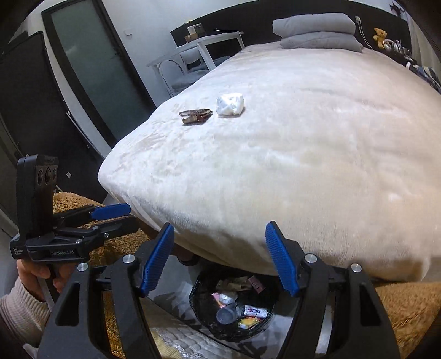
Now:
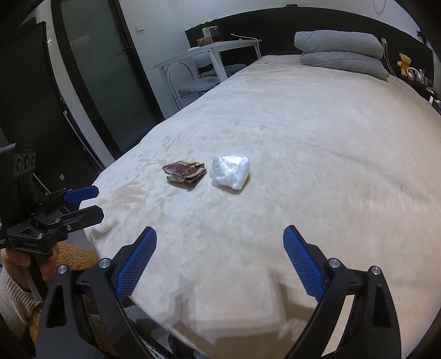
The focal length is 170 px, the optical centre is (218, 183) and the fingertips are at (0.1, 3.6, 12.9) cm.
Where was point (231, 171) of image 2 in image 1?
[231, 101]
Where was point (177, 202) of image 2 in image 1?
[193, 131]
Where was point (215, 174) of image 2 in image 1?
[220, 107]
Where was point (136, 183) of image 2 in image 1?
[155, 134]
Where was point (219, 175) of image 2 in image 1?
[223, 107]
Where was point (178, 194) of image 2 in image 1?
[193, 128]
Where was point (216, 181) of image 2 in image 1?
[221, 114]
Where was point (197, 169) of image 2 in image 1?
[206, 111]
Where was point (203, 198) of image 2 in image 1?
[213, 124]
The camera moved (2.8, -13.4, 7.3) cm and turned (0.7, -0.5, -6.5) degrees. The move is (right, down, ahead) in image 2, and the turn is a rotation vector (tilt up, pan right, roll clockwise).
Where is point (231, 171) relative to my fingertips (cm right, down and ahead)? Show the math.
Match in image 1: (231, 101)
Lens distortion: too large to triangulate
Estimated depth ≈ 22.8 cm
Right of the camera = (x − centre x) × depth ÷ focal length = (231 − 218) × 22.8 ÷ 170 = 1.7 cm
Down from the camera = (y − centre y) × depth ÷ focal length = (171 − 183) × 22.8 ÷ 170 = -1.6 cm
Offset = (right, down, depth) − fingertips = (1.7, -1.6, 22.8) − (0.1, 3.6, 12.9) = (1.6, -5.2, 9.9) cm
Between the fingers? no
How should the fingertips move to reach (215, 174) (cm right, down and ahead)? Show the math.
Match in image 1: (220, 107)
Lens distortion: too large to triangulate
Estimated depth ≈ 24.6 cm
Right of the camera = (x − centre x) × depth ÷ focal length = (215 − 218) × 24.6 ÷ 170 = -0.4 cm
Down from the camera = (y − centre y) × depth ÷ focal length = (174 − 183) × 24.6 ÷ 170 = -1.3 cm
Offset = (right, down, depth) − fingertips = (-0.4, -1.3, 24.6) − (0.1, 3.6, 12.9) = (-0.5, -4.9, 11.7) cm
Between the fingers? no
